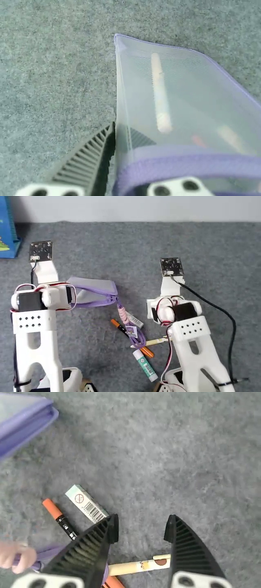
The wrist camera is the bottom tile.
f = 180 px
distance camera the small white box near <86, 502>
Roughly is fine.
I'd say 21 centimeters.
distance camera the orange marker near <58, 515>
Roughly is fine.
I'd say 22 centimeters.
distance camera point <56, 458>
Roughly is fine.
I'd say 23 centimeters.
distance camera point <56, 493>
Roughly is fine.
I'd say 22 centimeters.
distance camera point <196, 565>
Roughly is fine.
I'd say 8 centimeters.
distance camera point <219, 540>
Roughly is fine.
I'd say 20 centimeters.
